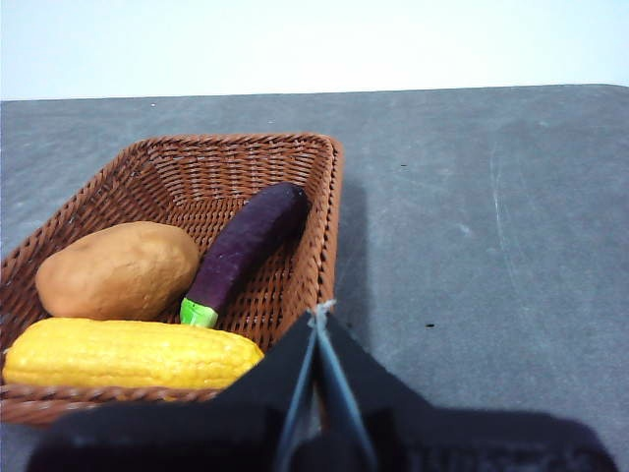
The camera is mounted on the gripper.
To grasp the eggplant seen at (x=273, y=215), what opening width is needed?
Somewhere near 0.037 metres.

Need to know the nearer one: the potato seen at (x=125, y=270) or the eggplant seen at (x=273, y=215).
Going with the potato.

Guess how far the corn seen at (x=60, y=351) is from the lens.
It's 0.215 metres away.

